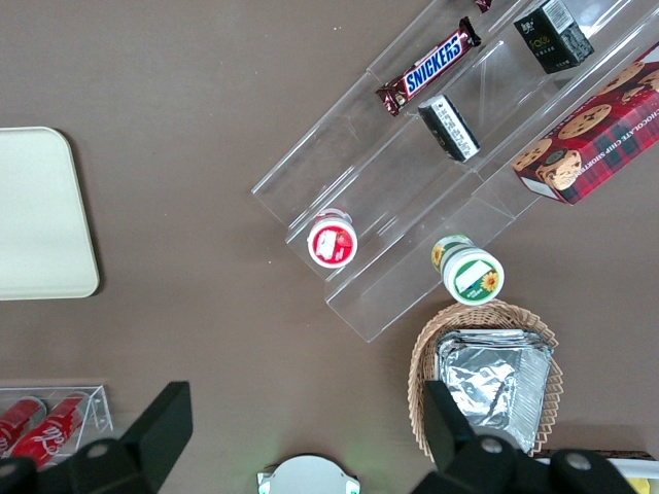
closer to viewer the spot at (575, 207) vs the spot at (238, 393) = The spot at (575, 207).
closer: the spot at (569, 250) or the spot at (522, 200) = The spot at (522, 200).
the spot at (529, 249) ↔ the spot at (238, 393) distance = 52 centimetres.
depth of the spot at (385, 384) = 68 centimetres.
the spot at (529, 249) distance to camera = 61 centimetres.
